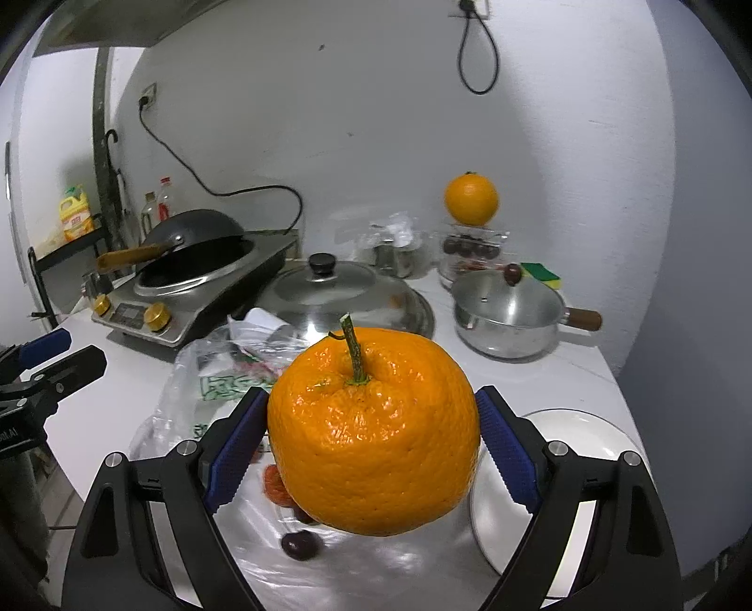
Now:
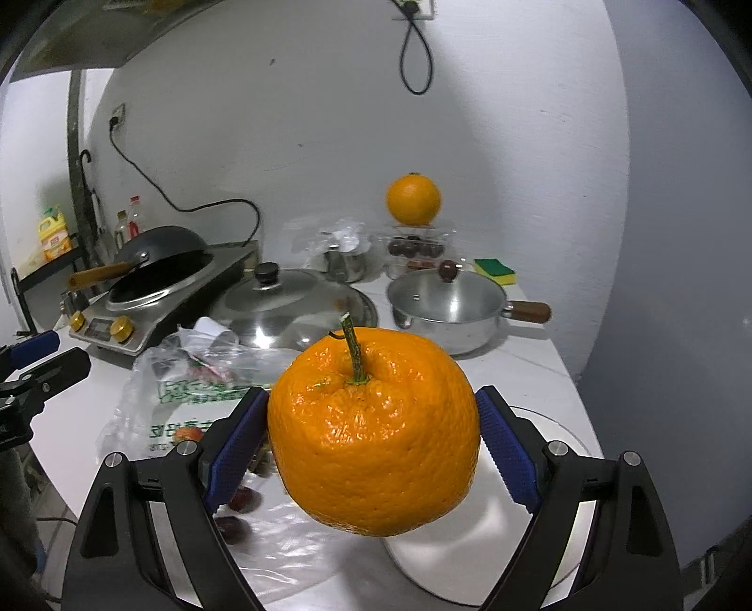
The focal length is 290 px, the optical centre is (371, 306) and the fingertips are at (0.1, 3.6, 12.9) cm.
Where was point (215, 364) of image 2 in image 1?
[270, 360]
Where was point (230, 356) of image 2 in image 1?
[289, 352]
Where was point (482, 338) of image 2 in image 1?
[543, 343]
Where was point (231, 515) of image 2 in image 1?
[298, 527]
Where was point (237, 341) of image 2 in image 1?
[295, 336]
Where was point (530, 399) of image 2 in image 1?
[586, 404]
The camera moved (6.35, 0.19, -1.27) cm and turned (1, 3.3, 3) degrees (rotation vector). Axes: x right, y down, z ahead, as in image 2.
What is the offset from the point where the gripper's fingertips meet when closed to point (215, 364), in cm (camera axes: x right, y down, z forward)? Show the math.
In image 1: (270, 360)
Lens distortion: too large to triangulate
Depth ≈ 31.4 cm
Right of the camera ≈ -19.2 cm
Down from the camera ≈ 7.0 cm
Offset = (right, down, depth) - fingertips = (-19.2, 7.0, 31.4) - (0.1, 3.6, 12.9) = (-19.3, 3.4, 18.5) cm
Would the fingertips close on that exact spot? no
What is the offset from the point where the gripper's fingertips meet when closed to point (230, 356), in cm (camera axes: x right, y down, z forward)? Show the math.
In image 1: (289, 352)
Lens distortion: too large to triangulate
Depth ≈ 31.2 cm
Right of the camera ≈ -16.8 cm
Down from the camera ≈ 5.9 cm
Offset = (right, down, depth) - fingertips = (-16.8, 5.9, 31.2) - (0.1, 3.6, 12.9) = (-16.9, 2.3, 18.3) cm
Would the fingertips close on that exact spot? no
